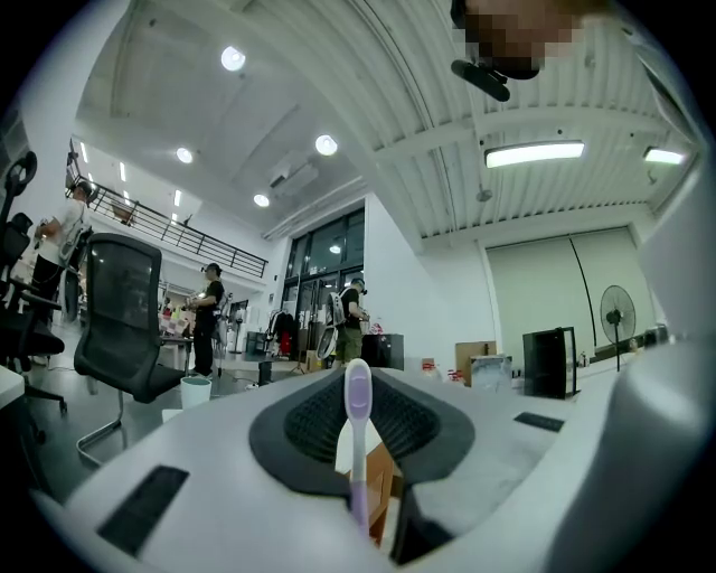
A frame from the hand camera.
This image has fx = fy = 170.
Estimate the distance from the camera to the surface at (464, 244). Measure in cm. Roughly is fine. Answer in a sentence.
Seen from the camera, the surface at (464, 244) lies at a depth of 266 centimetres.
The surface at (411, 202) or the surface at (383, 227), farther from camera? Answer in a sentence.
Out of the surface at (411, 202) and the surface at (383, 227), the one further from the camera is the surface at (383, 227).
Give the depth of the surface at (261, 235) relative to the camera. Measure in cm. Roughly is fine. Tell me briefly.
The depth of the surface at (261, 235) is 619 centimetres.
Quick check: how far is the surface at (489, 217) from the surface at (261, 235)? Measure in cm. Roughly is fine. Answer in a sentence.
The estimated distance from the surface at (261, 235) to the surface at (489, 217) is 730 centimetres.
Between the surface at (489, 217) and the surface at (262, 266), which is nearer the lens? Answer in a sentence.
Between the surface at (262, 266) and the surface at (489, 217), the lens is nearest to the surface at (489, 217).
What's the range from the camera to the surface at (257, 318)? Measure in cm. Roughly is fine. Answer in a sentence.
The camera sees the surface at (257, 318) at a depth of 565 centimetres.
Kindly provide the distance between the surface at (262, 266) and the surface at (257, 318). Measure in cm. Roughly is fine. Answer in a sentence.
From the surface at (262, 266) to the surface at (257, 318) it is 203 centimetres.
